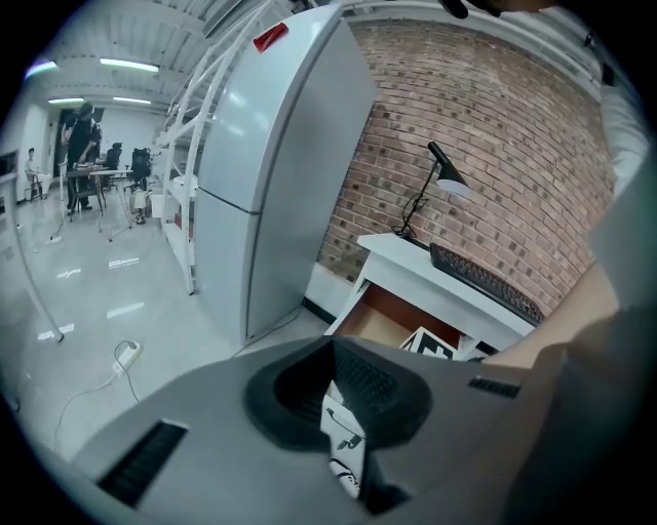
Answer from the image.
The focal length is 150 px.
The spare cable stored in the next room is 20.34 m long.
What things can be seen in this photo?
A fridge, a brick-patterned wall, a desk lamp, a keyboard, a white desk with an open drawer, a white shelving rack, a power strip and people in the background are in view.
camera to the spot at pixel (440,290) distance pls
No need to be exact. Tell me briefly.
Estimated at 27 centimeters.
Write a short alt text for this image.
Fisheye view from a gripper in a bright room, facing a tall fridge and a small white desk against a brick-patterned wall.
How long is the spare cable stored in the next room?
The spare cable is 20.34 m long.
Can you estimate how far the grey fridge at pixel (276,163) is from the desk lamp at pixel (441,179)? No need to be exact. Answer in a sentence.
It's about 64 centimeters.
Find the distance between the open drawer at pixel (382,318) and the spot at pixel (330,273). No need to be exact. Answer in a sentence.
It's about 59 centimeters.
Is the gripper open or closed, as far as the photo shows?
The photo doesn't show the gripper's fingertips plainly enough to be sure whether it is open or closed.
